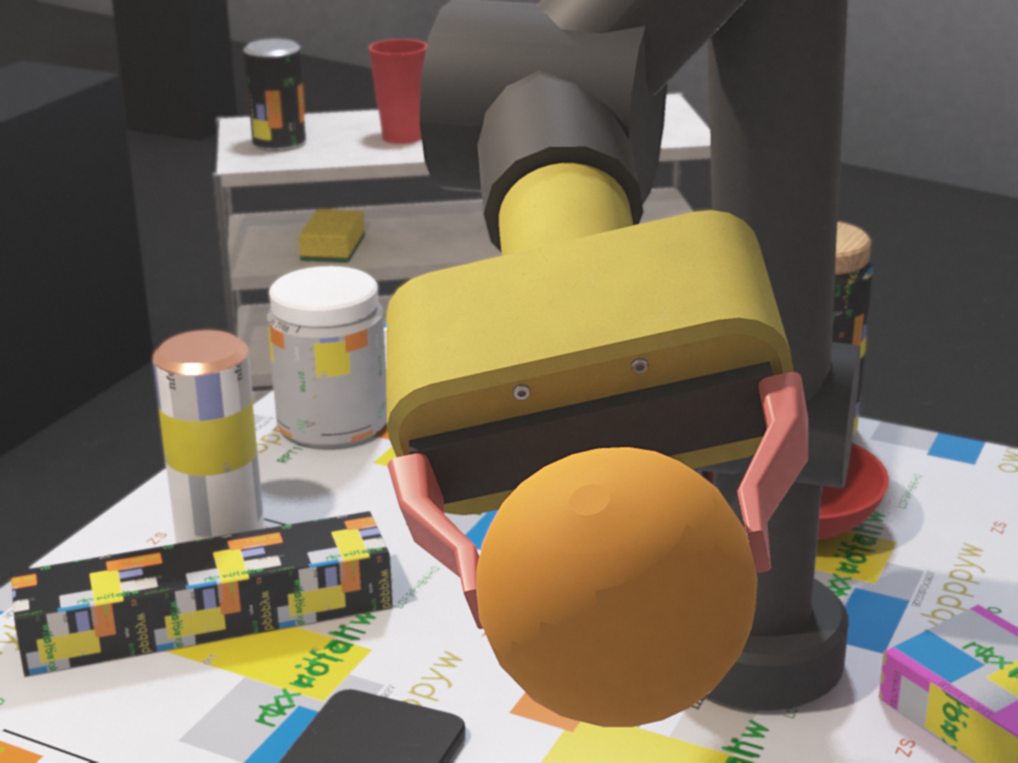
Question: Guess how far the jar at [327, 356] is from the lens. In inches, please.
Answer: 41.1

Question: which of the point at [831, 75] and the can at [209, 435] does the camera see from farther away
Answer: can at [209, 435]

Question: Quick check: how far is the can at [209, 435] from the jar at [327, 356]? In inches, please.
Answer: 6.1

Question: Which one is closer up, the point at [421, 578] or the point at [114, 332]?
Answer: point at [421, 578]

